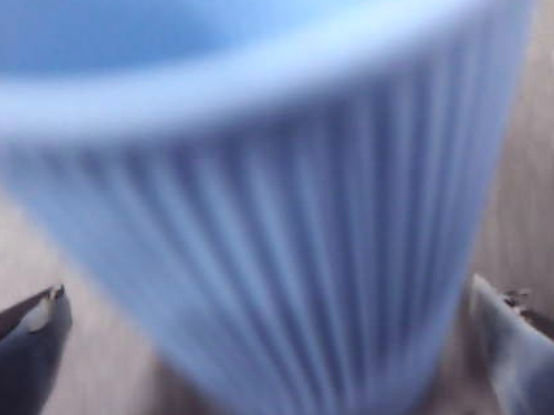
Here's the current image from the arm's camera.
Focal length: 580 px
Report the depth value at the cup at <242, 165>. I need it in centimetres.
5.2

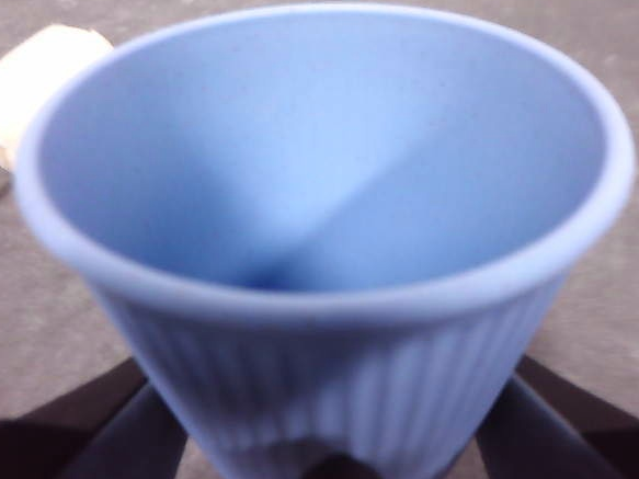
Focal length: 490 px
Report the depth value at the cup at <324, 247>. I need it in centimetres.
12.6

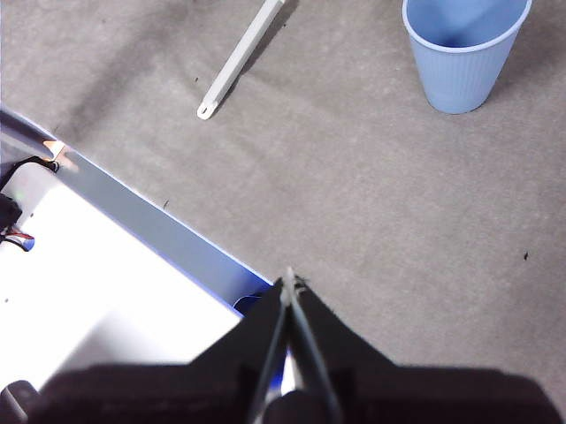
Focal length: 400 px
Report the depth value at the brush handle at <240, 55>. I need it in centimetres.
45.4

